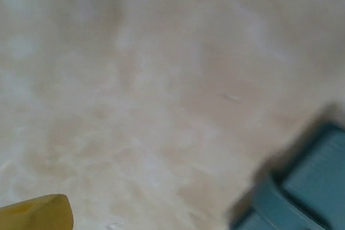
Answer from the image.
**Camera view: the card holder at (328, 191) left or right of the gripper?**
right

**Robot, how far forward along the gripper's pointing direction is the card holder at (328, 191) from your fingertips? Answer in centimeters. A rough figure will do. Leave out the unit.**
4

